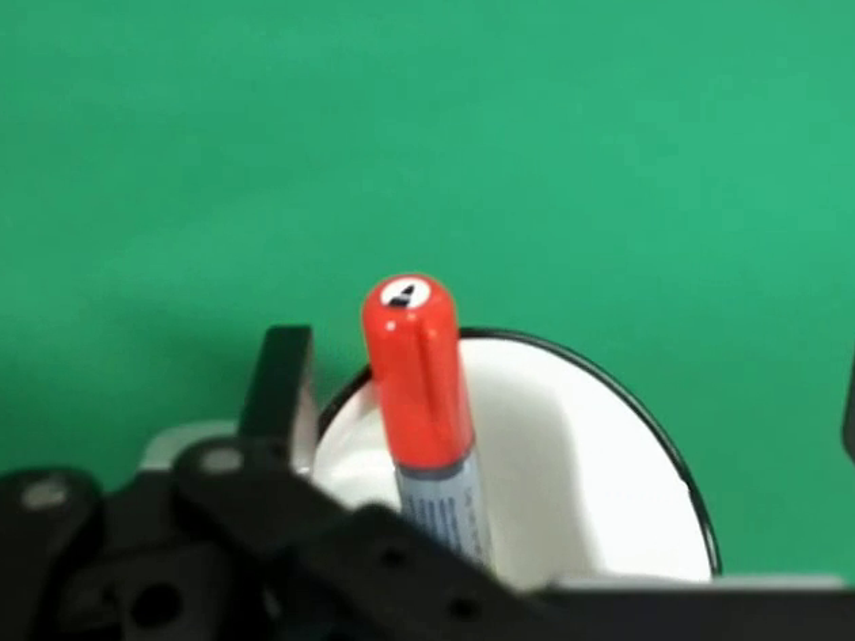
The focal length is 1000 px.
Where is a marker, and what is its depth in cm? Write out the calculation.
Location: (405, 314)
Edge pixels: (386, 429), (469, 415)
Span in pixels = √((469 − 386)² + (429 − 415)²) = 84 px
Physical span ≈ 1.6 cm
Distance from the camera = focal length × physical span ÷ span in pixels = 1000 × 1.6 ÷ 84 = 19.0 cm
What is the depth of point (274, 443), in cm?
12.3
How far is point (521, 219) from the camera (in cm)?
32.9
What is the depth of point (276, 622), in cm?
9.8
